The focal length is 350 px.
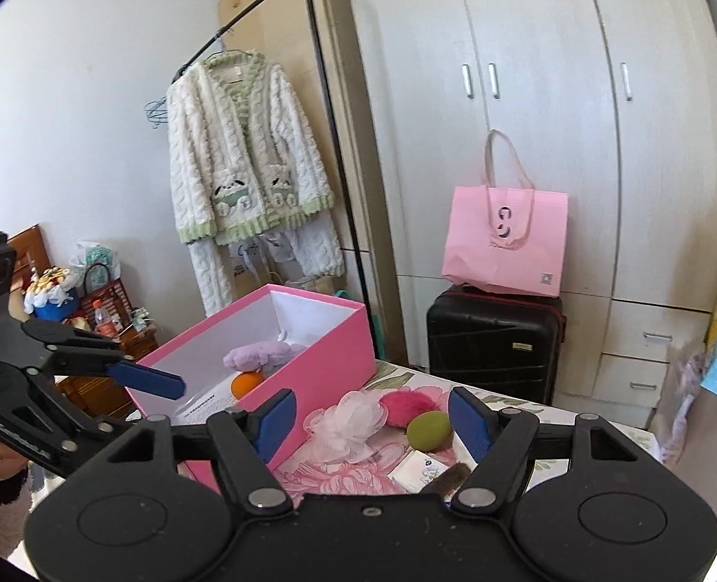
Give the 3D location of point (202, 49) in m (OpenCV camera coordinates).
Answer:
(-0.592, -0.926, 1.018)

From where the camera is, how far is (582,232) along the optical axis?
0.801 metres

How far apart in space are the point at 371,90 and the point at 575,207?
678 mm

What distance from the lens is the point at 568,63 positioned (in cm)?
62.9

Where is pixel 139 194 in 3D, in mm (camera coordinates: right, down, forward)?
(-987, -450, 1344)

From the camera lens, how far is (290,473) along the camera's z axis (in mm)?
351

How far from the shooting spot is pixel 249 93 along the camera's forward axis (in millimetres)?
1024

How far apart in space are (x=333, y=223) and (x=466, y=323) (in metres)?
0.742

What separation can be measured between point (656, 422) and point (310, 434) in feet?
3.725

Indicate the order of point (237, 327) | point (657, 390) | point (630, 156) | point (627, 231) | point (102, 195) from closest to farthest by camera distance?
point (237, 327) < point (630, 156) < point (627, 231) < point (657, 390) < point (102, 195)

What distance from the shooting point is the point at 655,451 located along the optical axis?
0.268 meters

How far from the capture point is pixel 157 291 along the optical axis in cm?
149.0

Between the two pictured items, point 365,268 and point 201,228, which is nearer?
point 201,228

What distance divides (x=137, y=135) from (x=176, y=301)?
82.5 cm

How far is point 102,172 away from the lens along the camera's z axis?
1184mm

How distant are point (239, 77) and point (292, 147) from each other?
1.066ft

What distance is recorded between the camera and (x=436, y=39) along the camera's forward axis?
0.784 meters

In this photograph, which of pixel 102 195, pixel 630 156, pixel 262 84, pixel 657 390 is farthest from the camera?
pixel 102 195

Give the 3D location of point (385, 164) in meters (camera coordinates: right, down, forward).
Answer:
(0.080, -0.393, 1.054)

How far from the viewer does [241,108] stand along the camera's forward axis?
3.345ft

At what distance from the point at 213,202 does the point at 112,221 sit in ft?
2.179

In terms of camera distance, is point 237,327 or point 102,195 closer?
point 237,327

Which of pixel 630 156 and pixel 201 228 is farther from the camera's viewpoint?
pixel 201 228
